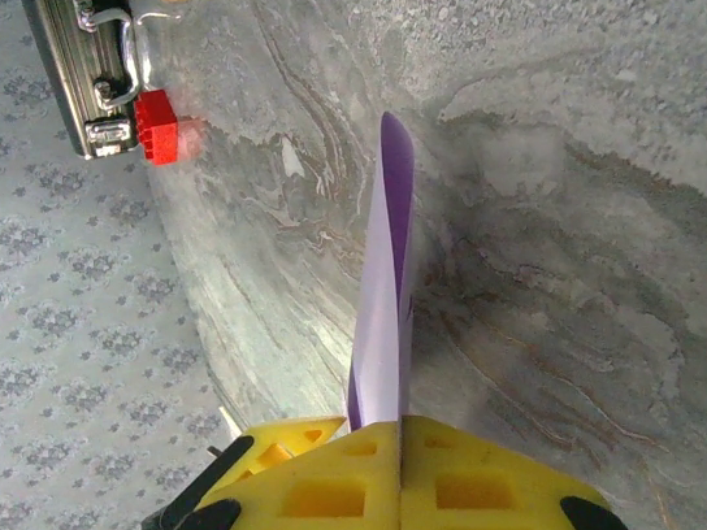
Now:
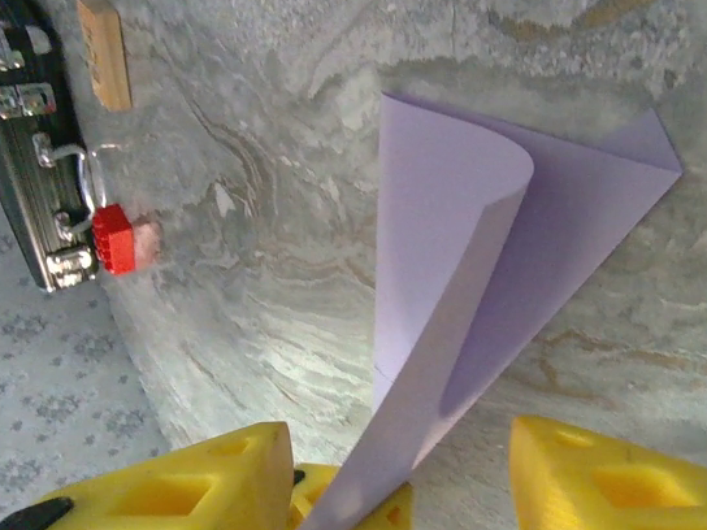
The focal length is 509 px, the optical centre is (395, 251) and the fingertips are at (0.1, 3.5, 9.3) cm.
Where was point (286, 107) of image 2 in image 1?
[401, 110]
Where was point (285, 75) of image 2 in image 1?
[409, 73]
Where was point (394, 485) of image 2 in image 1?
out of view
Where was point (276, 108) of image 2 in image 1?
[385, 103]
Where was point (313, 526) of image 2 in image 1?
out of view
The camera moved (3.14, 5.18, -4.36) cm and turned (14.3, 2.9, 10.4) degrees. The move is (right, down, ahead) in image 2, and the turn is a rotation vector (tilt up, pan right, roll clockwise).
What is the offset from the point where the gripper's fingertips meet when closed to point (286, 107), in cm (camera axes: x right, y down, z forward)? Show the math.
Match in image 1: (401, 110)
Lens distortion: small
Without the rotation = (401, 110) rotated by (-14.3, -2.9, -10.4) degrees = (362, 243)
Parallax in y = 243 - 107 = 136 px
Pixels from centre = 243 - 251 = -8 px
Depth = (focal length · move down - pixels from centre · move ahead) / parallax = (509 · 5.18 - (-8) · (-4.36)) / 136 = (2636.62 - 34.88) / 136 = 2601.74 / 136 = 19.1 cm
Right of the camera = (x - centre x) · depth / focal length = (286 - 395) · 19.1 / 509 = -4.1 cm
Down from the camera = (y - centre y) · depth / focal length = (107 - 251) · 19.1 / 509 = -5.4 cm
Offset = (right, down, depth) - fingertips = (-4.1, -5.4, 19.1) - (0.1, 3.5, 9.3) = (-4.2, -8.9, 9.8) cm
Would the fingertips close on that exact spot? no
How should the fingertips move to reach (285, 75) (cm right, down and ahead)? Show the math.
Match in image 1: (409, 73)
Lens distortion: small
Without the rotation = (409, 73) rotated by (-14.3, -2.9, -10.4) degrees = (364, 209)
Parallax in y = 209 - 75 = 134 px
Pixels from centre = 209 - 251 = -42 px
Depth = (focal length · move down - pixels from centre · move ahead) / parallax = (509 · 5.18 - (-42) · (-4.36)) / 134 = (2636.62 - 183.12) / 134 = 2453.5 / 134 = 18.3 cm
Right of the camera = (x - centre x) · depth / focal length = (285 - 395) · 18.3 / 509 = -4.0 cm
Down from the camera = (y - centre y) · depth / focal length = (75 - 251) · 18.3 / 509 = -6.3 cm
Offset = (right, down, depth) - fingertips = (-4.0, -6.3, 18.3) - (0.1, 3.5, 9.3) = (-4.1, -9.8, 9.0) cm
Would the fingertips close on that exact spot? no
